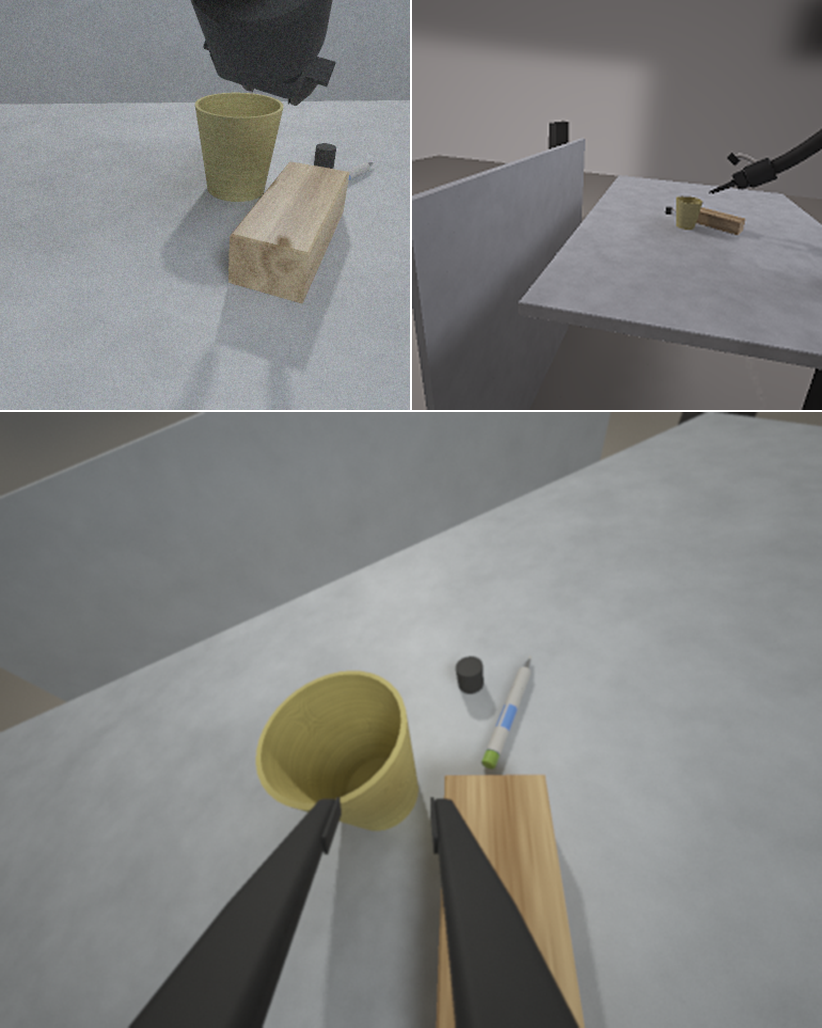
### Guess how far the cap located at (471, 674) is from the lens.
(A) 0.252 metres
(B) 0.123 metres
(A) 0.252 metres

### What's the depth of the pen located at (506, 716) in this frame?
(A) 0.237 metres
(B) 0.399 metres
(C) 0.670 metres
(A) 0.237 metres

### Judging by depth only, is the cup located at (341, 750) nearer to the viewer than the block located at (523, 867)?
(A) No
(B) Yes
(A) No

